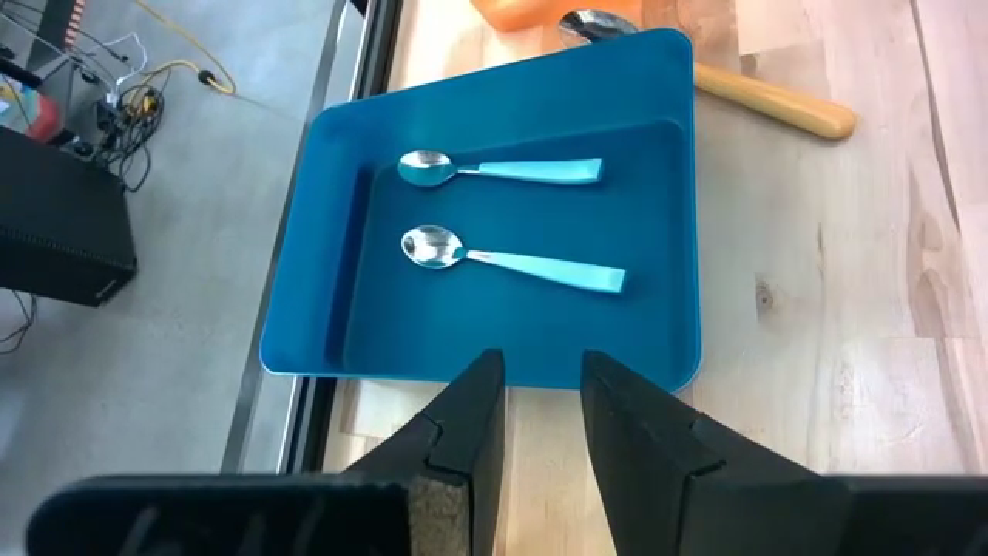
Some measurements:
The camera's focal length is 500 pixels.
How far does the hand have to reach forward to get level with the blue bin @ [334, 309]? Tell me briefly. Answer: Around 23.2 cm to go.
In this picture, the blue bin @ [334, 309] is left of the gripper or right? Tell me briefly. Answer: Left, no doubt.
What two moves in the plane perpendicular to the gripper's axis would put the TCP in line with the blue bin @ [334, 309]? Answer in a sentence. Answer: Shift 12.8 cm left and 8.5 cm down.
